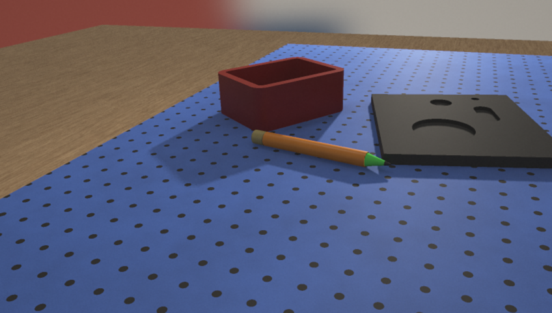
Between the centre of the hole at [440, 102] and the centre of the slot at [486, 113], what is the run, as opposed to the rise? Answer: 4.9 centimetres
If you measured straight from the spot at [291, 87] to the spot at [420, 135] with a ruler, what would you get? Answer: 12.7 centimetres
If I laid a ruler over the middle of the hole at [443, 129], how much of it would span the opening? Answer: 5.4 centimetres
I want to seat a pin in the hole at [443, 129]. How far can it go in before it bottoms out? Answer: 0.4 centimetres
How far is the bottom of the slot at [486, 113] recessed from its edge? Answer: 0.4 centimetres
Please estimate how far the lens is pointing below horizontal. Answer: 24 deg
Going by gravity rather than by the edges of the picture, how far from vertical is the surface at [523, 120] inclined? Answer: 90 deg
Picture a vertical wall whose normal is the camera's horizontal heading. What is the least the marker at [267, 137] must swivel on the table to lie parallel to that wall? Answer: 32 deg
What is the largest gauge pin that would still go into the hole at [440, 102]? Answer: 2.2 centimetres
